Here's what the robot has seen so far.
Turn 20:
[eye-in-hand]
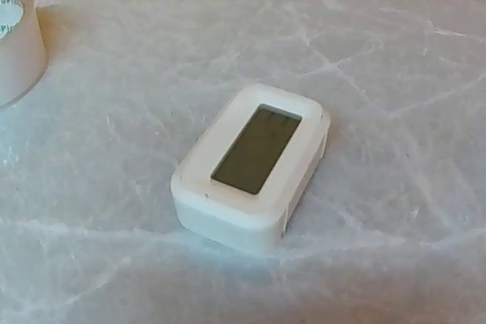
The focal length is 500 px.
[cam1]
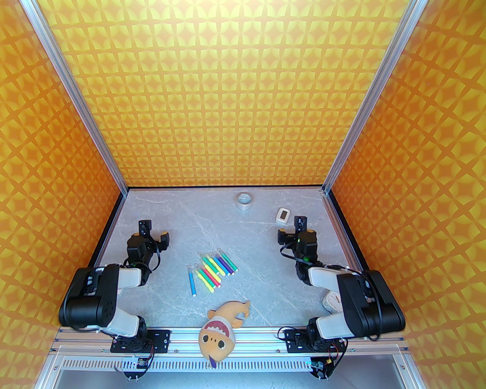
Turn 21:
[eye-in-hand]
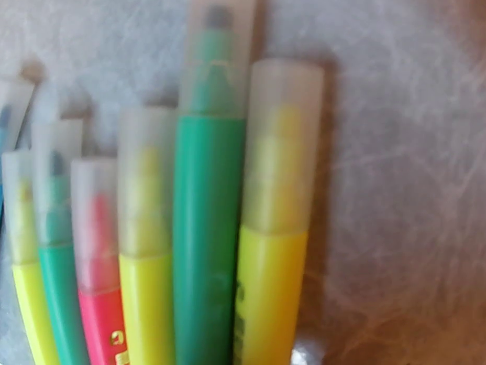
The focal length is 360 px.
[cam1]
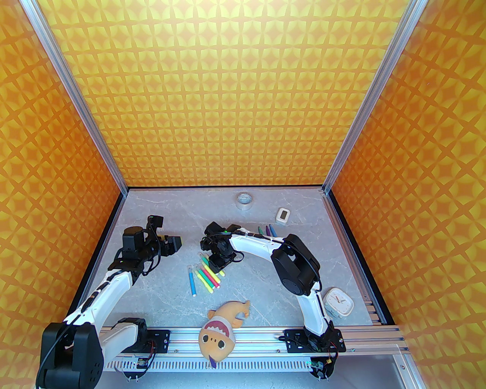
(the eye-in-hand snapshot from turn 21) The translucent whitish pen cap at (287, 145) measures 1.5 cm across.
